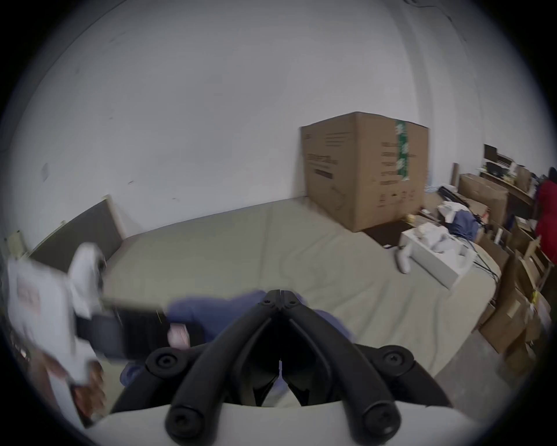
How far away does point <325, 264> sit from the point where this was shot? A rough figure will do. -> approximately 52cm
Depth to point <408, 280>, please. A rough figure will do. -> approximately 38cm
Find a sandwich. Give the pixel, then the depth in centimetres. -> I can't spot any sandwich.
